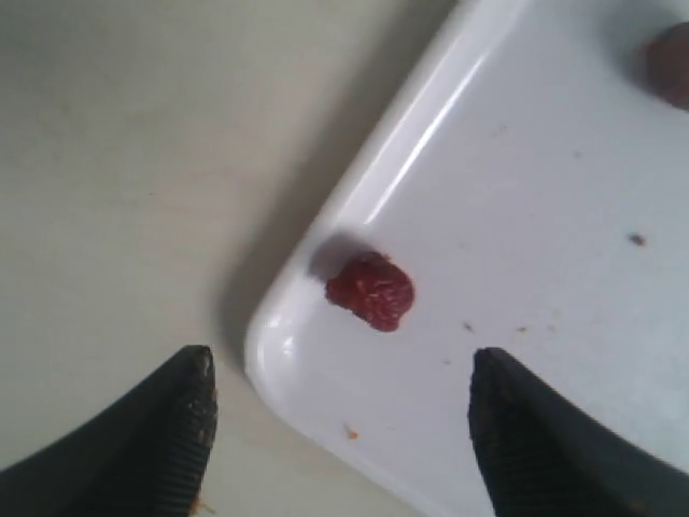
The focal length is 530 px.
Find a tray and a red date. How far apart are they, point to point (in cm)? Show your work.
Tray: pixel (537, 215), depth ≈ 18.4 cm
Red date: pixel (369, 289), depth ≈ 17.3 cm
Difference in the image plane ≈ 6.3 cm
Depth difference = 18.4 − 17.3 = 1.1 cm
Straight-line distance = √(difference in the image plane² + depth difference²) = √(6.3² + 1.1²) = 6.4 cm
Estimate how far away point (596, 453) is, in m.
0.076
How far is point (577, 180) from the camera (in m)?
0.180
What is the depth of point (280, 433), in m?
0.215
